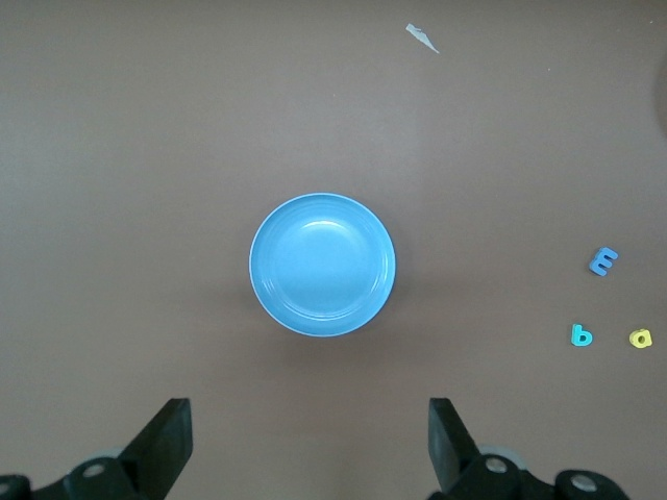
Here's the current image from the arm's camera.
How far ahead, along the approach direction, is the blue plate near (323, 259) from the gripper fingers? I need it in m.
0.40 m
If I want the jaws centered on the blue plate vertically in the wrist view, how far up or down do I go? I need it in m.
0.02 m up
